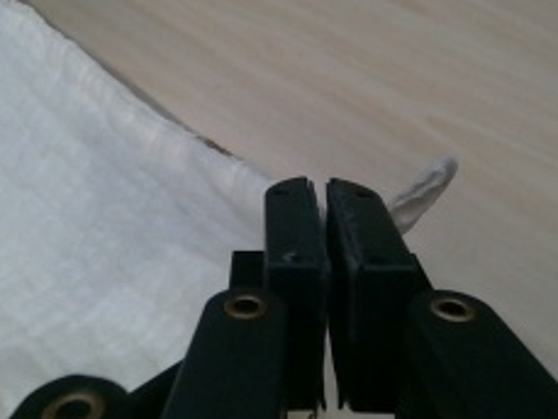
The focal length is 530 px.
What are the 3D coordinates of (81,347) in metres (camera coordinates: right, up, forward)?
(-0.062, -0.043, 0.166)

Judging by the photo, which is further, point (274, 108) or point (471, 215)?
point (274, 108)

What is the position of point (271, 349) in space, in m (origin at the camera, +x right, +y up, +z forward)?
(-0.001, -0.016, 0.063)

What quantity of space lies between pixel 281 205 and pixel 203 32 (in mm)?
173

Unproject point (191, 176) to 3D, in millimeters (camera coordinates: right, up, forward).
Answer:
(-31, 12, 188)

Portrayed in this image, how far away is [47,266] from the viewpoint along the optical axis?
0.600 ft

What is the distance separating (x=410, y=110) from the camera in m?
0.212

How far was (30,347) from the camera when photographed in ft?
0.547

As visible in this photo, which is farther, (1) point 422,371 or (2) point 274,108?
(2) point 274,108

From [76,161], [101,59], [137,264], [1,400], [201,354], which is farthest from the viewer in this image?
[101,59]

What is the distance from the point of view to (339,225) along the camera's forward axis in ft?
0.291

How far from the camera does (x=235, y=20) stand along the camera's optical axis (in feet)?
0.811

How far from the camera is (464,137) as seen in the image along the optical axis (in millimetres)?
204

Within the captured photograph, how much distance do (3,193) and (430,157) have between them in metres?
0.163

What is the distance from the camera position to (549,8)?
23.8cm

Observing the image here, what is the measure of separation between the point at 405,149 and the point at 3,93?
173mm

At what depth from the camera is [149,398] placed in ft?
0.206

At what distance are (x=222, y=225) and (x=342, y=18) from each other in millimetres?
124

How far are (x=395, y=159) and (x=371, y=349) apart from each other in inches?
5.25

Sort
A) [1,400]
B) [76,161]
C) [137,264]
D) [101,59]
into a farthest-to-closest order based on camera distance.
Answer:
[101,59] > [76,161] > [137,264] > [1,400]

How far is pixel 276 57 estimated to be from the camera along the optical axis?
232 mm

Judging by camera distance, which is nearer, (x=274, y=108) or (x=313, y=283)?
(x=313, y=283)

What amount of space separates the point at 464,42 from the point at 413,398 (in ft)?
0.651
